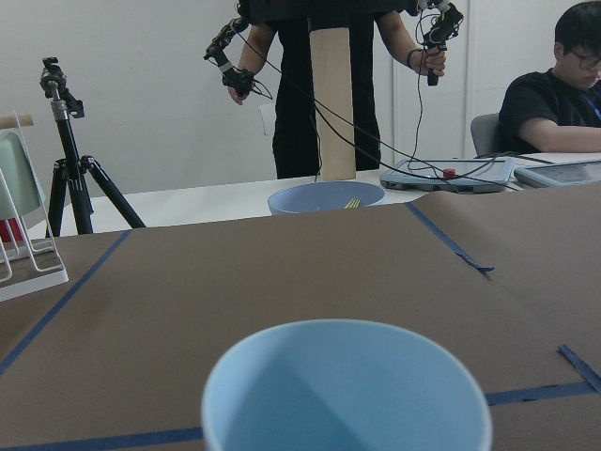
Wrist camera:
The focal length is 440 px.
* **depth to the spot at pixel (75, 415) (centimetres):** 28
* **depth to the spot at pixel (435, 235) (centimetres):** 51
* **depth to the spot at pixel (320, 114) (centimetres):** 116
